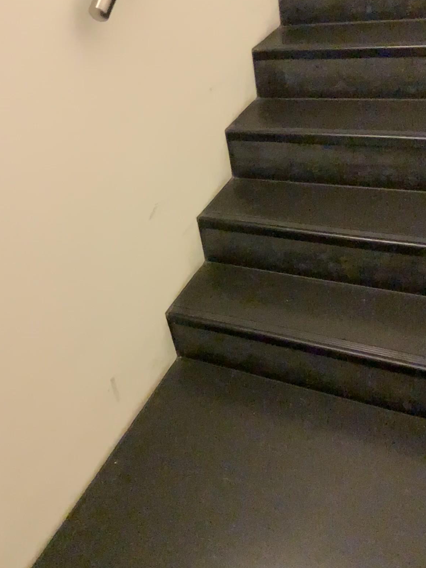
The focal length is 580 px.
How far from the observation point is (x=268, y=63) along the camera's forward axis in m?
1.92

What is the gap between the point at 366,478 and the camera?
1379mm

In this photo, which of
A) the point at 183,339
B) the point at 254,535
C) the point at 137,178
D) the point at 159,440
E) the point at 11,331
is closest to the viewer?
the point at 11,331

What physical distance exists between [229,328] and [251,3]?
110 cm

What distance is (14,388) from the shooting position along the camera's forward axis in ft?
3.96

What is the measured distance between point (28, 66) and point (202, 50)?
0.71 meters

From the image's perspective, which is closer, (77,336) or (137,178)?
(77,336)

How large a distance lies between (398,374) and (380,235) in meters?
0.37

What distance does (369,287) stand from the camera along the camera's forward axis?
162cm

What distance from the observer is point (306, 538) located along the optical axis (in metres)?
1.29

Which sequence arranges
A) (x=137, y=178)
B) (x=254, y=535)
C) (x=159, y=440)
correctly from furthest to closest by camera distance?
(x=159, y=440) > (x=137, y=178) > (x=254, y=535)

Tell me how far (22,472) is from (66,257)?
1.56ft

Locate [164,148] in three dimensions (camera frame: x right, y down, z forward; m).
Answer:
(-0.13, -0.37, 1.57)

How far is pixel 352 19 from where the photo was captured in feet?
6.37

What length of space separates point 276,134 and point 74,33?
31.8 inches

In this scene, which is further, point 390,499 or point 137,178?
point 137,178

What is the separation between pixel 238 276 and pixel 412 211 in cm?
54

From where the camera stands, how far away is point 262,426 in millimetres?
1548

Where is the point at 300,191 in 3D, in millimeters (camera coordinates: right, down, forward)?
(277, -291, 1812)

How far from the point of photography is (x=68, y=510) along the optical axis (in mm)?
1426

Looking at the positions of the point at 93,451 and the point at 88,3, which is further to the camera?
the point at 93,451

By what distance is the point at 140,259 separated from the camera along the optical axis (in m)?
1.55

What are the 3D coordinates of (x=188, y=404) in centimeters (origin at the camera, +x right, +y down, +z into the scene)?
(-7, 34, 165)
